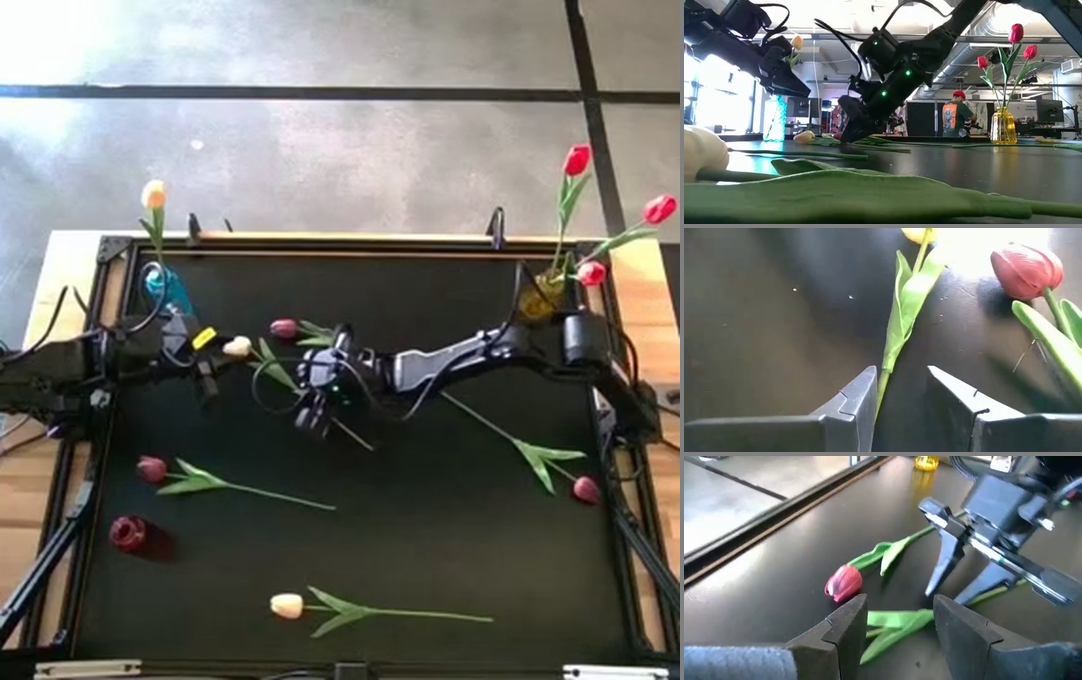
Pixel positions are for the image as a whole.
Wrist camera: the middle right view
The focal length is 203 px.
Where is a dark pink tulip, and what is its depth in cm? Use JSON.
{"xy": [1026, 270], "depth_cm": 12.5}
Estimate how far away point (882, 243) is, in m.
0.173
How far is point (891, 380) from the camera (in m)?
0.116
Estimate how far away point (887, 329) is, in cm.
12.0
